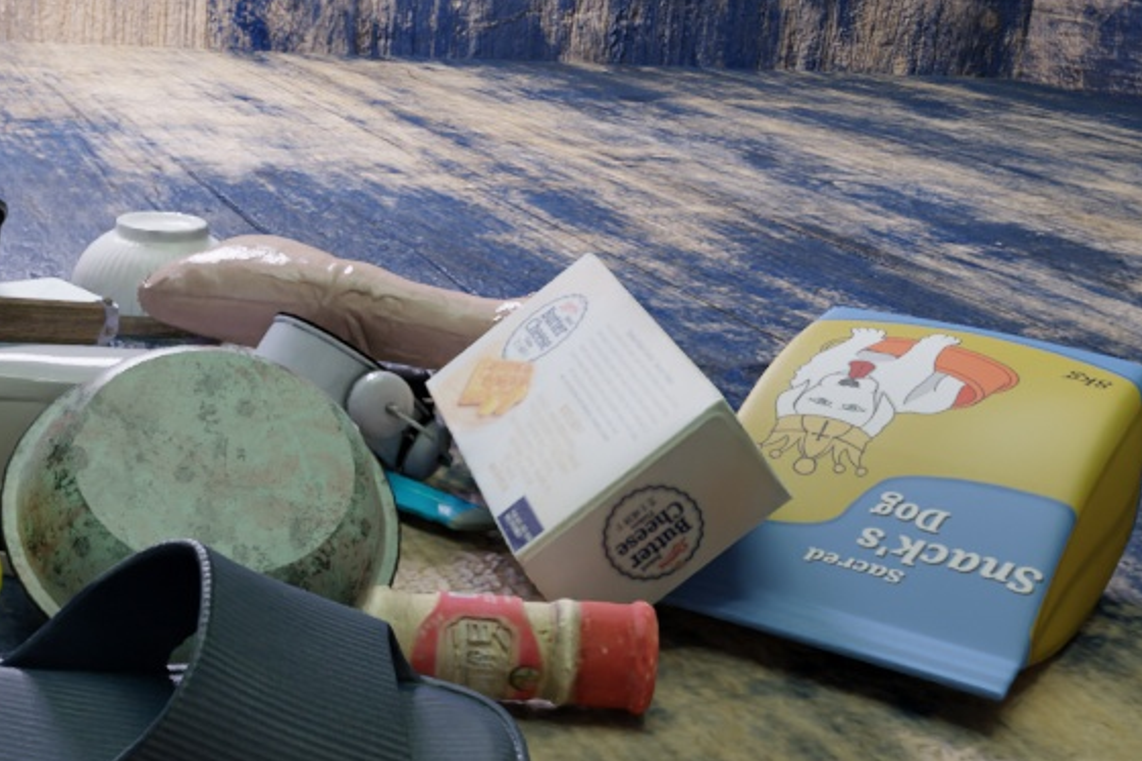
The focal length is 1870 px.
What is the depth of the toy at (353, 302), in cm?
102.4
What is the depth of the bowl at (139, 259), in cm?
121.2
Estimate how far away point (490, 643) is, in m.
0.667
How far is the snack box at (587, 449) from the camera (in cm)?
81.8
